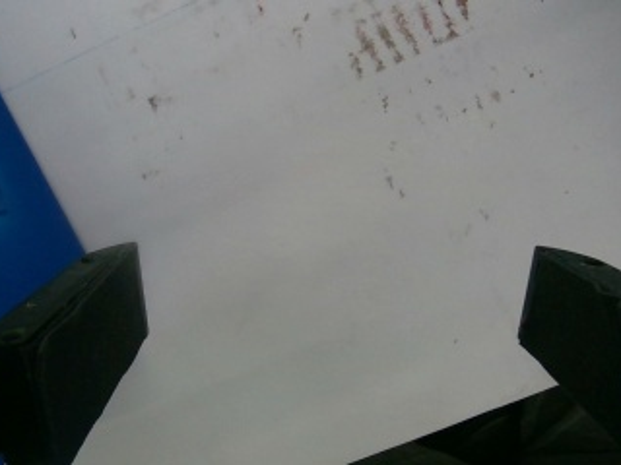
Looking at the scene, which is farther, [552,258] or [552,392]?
[552,392]

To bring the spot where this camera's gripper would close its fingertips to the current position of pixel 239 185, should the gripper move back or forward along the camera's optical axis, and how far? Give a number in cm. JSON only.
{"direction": "forward", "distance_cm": 13.4}

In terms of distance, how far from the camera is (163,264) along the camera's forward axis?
253 millimetres

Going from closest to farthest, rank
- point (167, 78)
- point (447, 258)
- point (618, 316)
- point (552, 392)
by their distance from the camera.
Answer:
point (618, 316) < point (167, 78) < point (447, 258) < point (552, 392)

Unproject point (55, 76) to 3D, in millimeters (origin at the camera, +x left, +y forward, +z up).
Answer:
(147, 234, 90)

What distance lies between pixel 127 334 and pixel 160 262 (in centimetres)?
17.4

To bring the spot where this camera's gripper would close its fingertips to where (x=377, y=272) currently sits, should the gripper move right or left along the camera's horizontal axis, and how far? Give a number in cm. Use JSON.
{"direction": "right", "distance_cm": 3.6}

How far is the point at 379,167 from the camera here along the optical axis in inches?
9.82

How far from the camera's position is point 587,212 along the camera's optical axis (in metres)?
0.258

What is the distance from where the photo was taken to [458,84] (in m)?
0.244

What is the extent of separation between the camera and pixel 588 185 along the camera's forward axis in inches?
10.07

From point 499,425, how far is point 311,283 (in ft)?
1.233

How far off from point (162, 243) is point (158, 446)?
0.138 m

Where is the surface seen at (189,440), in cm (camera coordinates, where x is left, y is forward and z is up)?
(8.0, 27.2, -13.8)

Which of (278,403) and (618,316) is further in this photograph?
(278,403)

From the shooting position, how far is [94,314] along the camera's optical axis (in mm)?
74

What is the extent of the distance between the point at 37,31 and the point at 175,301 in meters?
0.174

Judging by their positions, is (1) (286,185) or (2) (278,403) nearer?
(1) (286,185)

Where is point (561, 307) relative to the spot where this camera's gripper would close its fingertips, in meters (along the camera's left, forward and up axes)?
(-0.045, -0.030, -0.007)

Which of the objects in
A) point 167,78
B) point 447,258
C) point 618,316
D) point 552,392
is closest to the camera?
point 618,316

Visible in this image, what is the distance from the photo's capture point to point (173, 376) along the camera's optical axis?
265 mm

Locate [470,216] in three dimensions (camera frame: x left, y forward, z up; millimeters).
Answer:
(-95, 256, 10)

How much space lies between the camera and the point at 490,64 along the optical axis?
0.797 ft

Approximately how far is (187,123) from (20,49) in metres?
0.103

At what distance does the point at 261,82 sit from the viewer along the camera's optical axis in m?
0.239

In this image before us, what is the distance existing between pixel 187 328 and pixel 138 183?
9.4 cm

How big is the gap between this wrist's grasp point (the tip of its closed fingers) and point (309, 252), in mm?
142
